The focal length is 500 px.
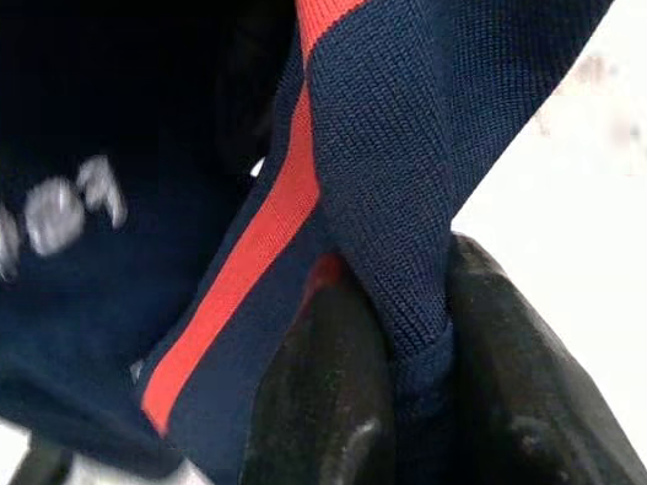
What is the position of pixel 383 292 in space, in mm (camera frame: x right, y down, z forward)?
(8, 7, 70)

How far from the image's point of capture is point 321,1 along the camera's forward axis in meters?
0.07

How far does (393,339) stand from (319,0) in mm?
51

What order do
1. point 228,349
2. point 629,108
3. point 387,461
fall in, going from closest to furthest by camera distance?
point 387,461 → point 228,349 → point 629,108

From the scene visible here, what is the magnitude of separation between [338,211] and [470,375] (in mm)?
29

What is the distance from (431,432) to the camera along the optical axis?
0.07 m

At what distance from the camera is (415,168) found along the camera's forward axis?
0.07m

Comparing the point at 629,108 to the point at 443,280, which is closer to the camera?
the point at 443,280

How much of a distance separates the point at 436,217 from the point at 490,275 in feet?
0.04

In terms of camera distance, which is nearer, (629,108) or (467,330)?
(467,330)

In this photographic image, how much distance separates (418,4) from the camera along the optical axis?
0.223 ft

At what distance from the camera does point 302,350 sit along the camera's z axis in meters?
0.06

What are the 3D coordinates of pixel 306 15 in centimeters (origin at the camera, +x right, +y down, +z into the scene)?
(-0.3, -3.4, 7.4)

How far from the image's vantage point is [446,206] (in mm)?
72

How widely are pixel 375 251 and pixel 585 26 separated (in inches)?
1.73

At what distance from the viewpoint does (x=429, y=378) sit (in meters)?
0.07

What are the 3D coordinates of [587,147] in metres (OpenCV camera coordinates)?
(0.503, -0.181, 0.943)

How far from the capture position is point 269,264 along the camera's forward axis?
5.15 inches

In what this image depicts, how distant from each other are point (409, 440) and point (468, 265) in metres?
0.03

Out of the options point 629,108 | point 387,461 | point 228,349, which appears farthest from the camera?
point 629,108

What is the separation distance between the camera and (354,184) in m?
0.07

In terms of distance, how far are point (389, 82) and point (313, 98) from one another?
0.01 metres
